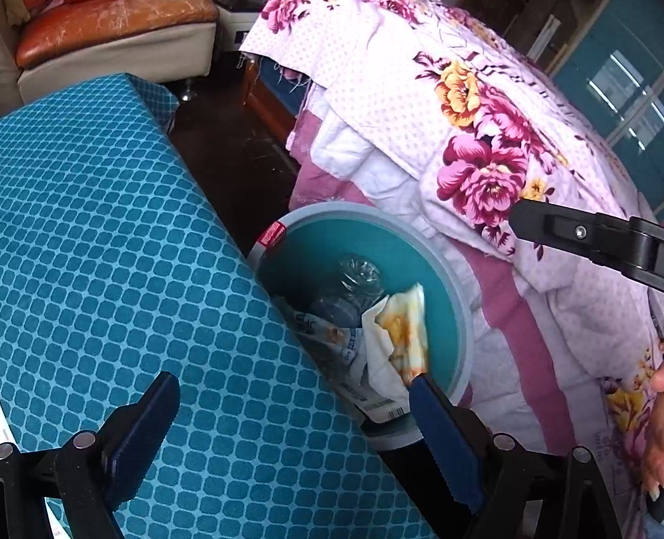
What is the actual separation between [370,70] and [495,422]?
1.847ft

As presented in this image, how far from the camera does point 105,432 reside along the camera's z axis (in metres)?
0.06

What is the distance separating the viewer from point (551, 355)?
1.083 ft

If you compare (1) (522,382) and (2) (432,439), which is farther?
(1) (522,382)

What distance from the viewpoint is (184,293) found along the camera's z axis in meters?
0.17

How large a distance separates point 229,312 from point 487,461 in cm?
14.8

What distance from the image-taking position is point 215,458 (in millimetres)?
131

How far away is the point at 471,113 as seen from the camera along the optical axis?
31.3 centimetres

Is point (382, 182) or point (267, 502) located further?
point (382, 182)

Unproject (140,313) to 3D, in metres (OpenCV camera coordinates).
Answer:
(-0.107, 0.023, 0.152)

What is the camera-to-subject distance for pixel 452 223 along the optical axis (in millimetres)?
371

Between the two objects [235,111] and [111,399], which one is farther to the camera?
[235,111]

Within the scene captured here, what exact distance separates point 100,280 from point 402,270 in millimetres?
306

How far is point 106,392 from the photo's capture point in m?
0.12

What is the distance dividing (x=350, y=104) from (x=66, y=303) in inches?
16.71

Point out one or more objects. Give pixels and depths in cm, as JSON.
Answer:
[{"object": "blue-clothed table", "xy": [96, 267], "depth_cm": 15.2}]

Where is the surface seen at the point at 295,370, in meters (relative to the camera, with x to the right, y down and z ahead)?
(-0.020, 0.056, 0.168)

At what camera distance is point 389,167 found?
45.7 cm
